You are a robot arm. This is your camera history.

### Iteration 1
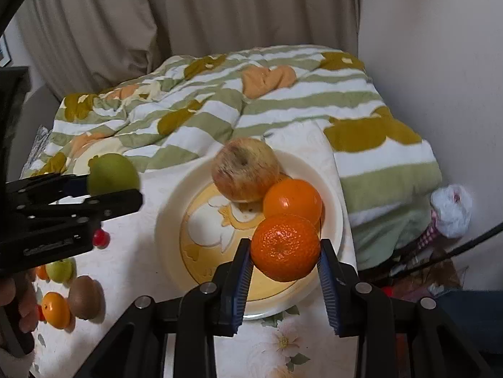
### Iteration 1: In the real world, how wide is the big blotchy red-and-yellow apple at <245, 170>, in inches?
2.6 inches.


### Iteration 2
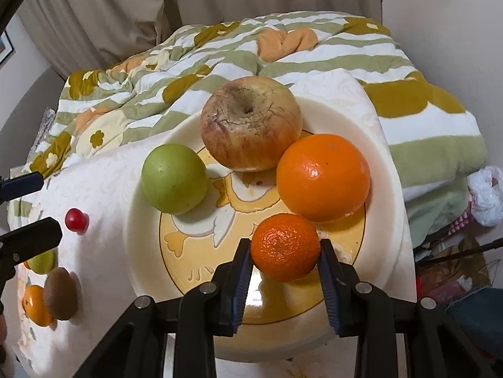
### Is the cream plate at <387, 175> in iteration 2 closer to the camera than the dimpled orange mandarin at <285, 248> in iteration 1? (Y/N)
N.

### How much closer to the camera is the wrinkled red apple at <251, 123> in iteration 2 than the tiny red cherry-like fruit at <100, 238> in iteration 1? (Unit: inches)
4.0 inches.

